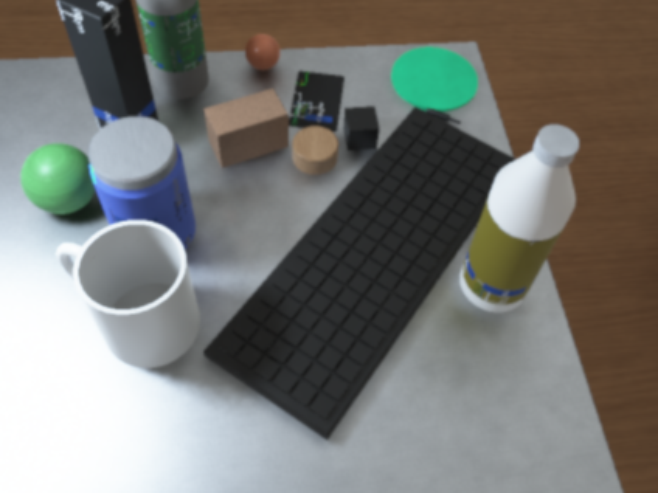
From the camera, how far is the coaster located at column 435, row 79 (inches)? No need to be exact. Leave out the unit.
32

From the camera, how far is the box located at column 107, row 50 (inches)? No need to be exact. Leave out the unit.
25

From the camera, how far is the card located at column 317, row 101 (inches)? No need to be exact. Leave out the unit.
32

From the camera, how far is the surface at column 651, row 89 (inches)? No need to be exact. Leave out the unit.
80

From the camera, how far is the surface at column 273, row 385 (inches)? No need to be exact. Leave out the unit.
24

